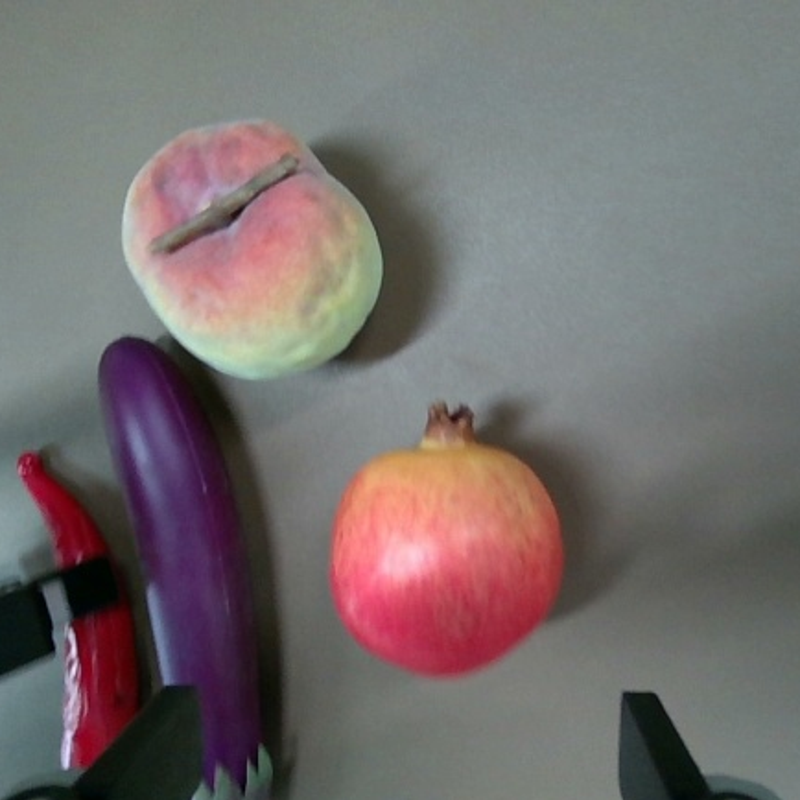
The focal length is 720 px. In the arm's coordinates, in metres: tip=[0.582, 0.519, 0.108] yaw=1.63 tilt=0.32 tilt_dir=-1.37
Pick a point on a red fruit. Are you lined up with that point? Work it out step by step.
Red fruit: pixel (445, 555)
Going straight down, the gripper lands at: (474, 626)
Offset right in the picture: about -0.008 m
Offset up in the picture: about 0.021 m
Picture right, in the arm's axes = (cos(yaw), sin(yaw)) = (cos(1.63), sin(1.63)) = (-0.059, 0.998)
Picture up, in the arm's axes = (-sin(yaw), cos(yaw)) = (-0.998, -0.059)
Move = offset right * picture right + offset up * picture up = -0.008 * (-0.059, 0.998) + 0.021 * (-0.998, -0.059) = (-0.020, -0.009) m
Target = tip + move = (0.582, 0.519) + (-0.020, -0.009) = (0.562, 0.510) m
Length of the move = sqrt((-0.020)^2 + (-0.009)^2) = 0.022 m
Lined up (within 0.02 m)? 0.022 >= 0.02, so no
